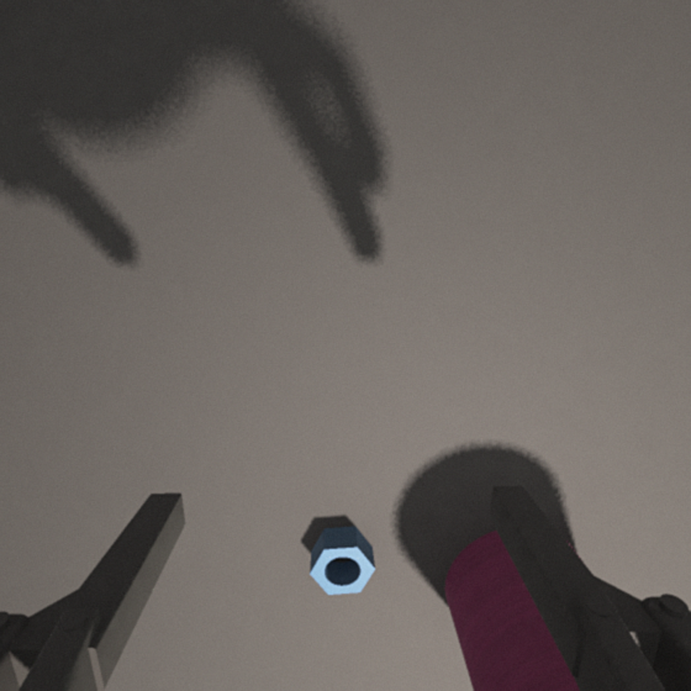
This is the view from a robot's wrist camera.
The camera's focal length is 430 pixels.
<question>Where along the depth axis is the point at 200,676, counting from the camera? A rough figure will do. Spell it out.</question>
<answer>twenty-nine centimetres</answer>
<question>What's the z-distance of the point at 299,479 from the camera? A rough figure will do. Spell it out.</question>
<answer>twenty-five centimetres</answer>
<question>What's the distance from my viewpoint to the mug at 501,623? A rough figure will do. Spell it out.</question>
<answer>twenty-one centimetres</answer>
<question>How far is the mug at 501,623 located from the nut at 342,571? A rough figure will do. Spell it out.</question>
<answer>nine centimetres</answer>
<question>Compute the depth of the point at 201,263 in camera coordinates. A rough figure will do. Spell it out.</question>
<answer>twenty-one centimetres</answer>
